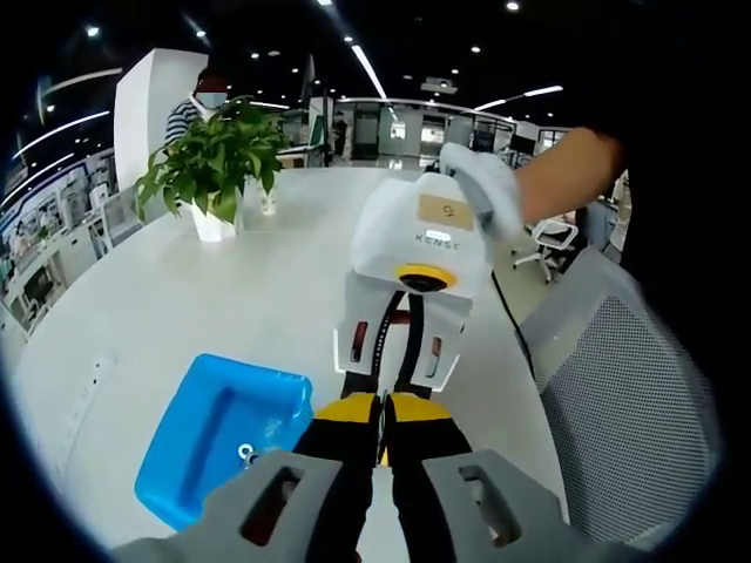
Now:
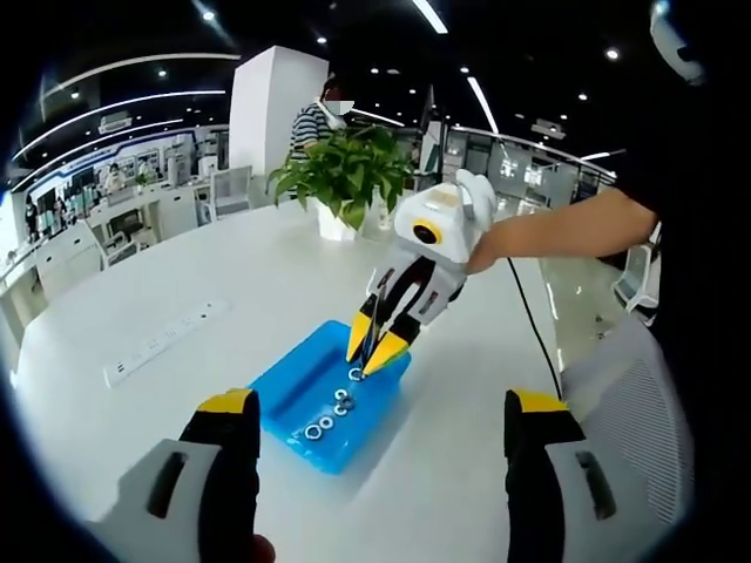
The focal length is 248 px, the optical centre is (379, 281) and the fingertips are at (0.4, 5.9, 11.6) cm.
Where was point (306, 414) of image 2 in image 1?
[218, 483]
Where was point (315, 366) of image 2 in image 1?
[207, 419]
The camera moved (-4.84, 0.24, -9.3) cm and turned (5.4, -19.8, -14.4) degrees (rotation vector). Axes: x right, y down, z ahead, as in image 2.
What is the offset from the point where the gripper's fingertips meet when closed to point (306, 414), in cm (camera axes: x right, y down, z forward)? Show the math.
Same point in image 1: (218, 483)
Lens distortion: too large to triangulate
Depth by eye ≈ 24.5 cm
Right of the camera ≈ -8.3 cm
Down from the camera ≈ 15.2 cm
From the fingertips = (right, down, depth) − fingertips = (-8.3, 15.2, 24.5) − (0.4, 5.9, 11.6) = (-8.7, 9.3, 12.9) cm
Between the fingers? no
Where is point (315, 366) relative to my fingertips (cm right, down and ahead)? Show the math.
Same point in image 1: (207, 419)
Lens distortion: too large to triangulate
Depth by eye ≈ 30.3 cm
Right of the camera ≈ -8.4 cm
Down from the camera ≈ 11.1 cm
From the fingertips = (right, down, depth) − fingertips = (-8.4, 11.1, 30.3) − (0.4, 5.9, 11.6) = (-8.8, 5.2, 18.7) cm
Between the fingers? no
